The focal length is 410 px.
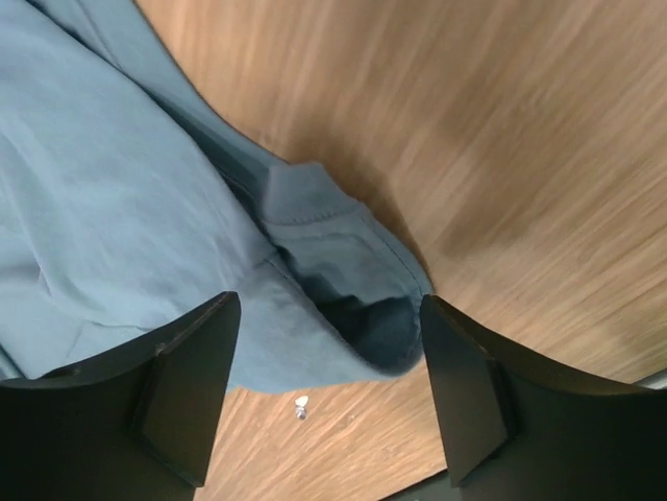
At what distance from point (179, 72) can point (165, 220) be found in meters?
0.07

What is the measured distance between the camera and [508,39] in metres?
0.11

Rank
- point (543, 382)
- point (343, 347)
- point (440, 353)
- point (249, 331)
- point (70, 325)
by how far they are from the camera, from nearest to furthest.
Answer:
point (543, 382)
point (440, 353)
point (343, 347)
point (249, 331)
point (70, 325)

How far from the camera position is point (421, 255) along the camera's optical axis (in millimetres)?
163

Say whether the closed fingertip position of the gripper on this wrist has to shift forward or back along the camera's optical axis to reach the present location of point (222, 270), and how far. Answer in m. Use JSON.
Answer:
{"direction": "forward", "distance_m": 0.032}

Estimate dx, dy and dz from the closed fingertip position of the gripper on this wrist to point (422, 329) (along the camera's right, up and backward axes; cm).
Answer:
(3.2, -0.8, 1.3)

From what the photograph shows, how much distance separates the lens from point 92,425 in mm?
58

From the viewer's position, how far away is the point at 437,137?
0.13 m

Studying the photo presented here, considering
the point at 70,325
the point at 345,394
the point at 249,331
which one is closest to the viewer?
the point at 249,331

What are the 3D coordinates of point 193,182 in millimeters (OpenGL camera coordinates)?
(-59, 28, -170)

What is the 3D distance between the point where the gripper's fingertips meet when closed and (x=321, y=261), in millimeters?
15

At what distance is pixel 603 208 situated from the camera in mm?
125

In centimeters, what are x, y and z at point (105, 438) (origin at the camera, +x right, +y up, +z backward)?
(-3.5, -2.9, -6.2)

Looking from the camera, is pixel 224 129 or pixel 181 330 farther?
pixel 224 129

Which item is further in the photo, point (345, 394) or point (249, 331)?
point (345, 394)

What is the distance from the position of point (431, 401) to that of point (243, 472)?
271 millimetres

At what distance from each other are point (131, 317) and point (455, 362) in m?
0.21

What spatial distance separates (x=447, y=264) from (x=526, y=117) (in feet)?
0.20

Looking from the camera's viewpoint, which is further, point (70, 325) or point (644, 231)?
point (70, 325)

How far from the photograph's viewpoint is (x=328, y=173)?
16.0cm

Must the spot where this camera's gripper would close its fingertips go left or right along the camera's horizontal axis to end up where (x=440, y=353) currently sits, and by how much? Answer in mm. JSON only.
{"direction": "right", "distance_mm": 32}

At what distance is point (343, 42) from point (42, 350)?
1.557ft

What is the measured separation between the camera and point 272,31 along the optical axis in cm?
13.7

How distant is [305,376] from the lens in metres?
0.17

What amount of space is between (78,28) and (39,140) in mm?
64

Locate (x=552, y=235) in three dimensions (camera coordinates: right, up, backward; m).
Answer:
(0.073, 0.005, -0.136)

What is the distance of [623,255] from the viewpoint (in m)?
0.13
